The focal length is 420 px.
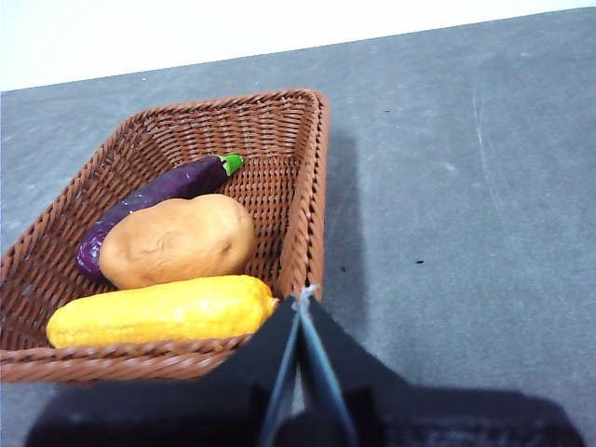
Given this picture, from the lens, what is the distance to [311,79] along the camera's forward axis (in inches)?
22.98

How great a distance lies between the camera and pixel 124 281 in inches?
9.57

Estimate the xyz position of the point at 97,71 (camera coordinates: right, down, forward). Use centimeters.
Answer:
(-36.4, -26.4, 73.9)

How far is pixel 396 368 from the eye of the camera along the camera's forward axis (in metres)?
0.231

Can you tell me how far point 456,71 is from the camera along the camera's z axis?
52.6cm

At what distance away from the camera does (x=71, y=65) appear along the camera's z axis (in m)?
0.734

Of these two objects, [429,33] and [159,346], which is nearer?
[159,346]

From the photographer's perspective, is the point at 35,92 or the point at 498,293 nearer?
the point at 498,293

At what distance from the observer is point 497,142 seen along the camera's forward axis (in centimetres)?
38.7

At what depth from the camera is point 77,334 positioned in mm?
224

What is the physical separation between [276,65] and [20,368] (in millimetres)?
561

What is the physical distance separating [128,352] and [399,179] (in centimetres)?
26.0

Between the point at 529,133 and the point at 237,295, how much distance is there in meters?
0.321

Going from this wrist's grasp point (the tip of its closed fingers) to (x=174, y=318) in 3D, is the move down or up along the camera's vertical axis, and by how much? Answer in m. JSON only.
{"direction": "down", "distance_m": 0.024}

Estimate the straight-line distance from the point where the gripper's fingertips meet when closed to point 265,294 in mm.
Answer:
96

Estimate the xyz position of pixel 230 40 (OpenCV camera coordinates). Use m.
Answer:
(-0.124, -0.301, 0.698)

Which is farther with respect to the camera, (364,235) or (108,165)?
(108,165)

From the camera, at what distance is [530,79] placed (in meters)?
0.474

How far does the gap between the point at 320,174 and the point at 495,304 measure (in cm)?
13.5

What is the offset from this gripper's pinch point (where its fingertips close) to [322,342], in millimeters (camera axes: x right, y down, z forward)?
(4, 1, -39)

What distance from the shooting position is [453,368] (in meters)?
0.226

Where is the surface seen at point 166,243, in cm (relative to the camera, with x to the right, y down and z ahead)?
(-7.9, 1.2, 23.9)

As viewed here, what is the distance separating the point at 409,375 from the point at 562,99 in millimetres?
355

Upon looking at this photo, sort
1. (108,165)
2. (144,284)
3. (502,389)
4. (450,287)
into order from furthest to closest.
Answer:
1. (108,165)
2. (450,287)
3. (144,284)
4. (502,389)

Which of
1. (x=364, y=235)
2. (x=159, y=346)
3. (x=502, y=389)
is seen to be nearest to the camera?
(x=159, y=346)

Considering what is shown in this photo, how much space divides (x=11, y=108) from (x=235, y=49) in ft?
1.233

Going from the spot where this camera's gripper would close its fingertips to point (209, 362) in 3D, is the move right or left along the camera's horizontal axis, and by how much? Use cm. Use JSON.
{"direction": "left", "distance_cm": 4.0}
